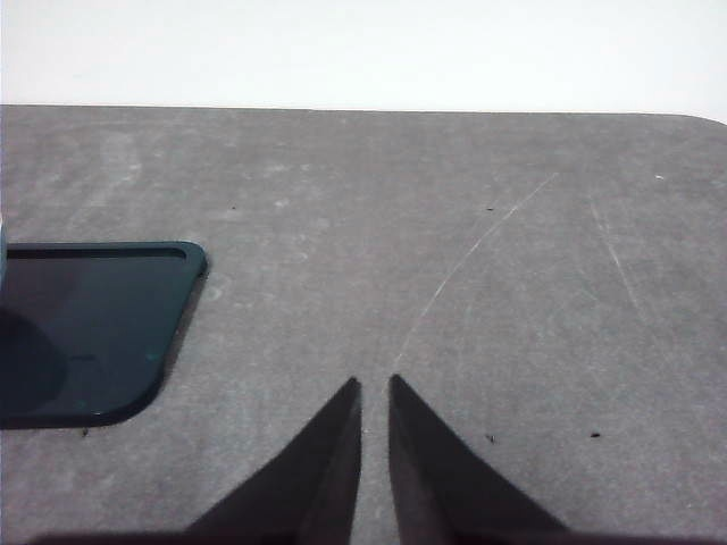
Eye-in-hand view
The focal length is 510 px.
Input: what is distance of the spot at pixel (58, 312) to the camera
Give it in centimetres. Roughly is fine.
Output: around 32 cm
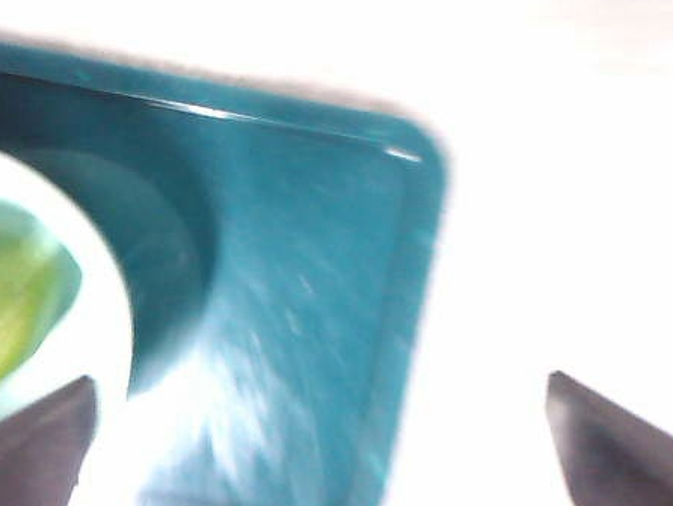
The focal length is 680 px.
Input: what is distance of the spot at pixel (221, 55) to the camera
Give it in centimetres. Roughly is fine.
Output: around 23 cm
